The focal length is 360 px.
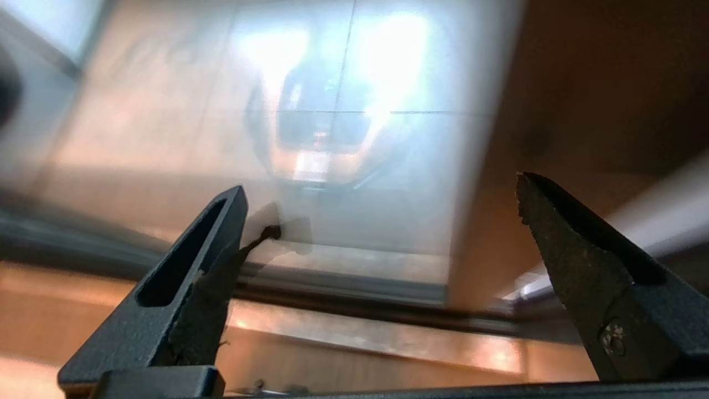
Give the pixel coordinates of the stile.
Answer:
[493, 221]

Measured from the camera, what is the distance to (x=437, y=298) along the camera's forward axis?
40.83 inches

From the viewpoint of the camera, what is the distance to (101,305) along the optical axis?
1182 millimetres
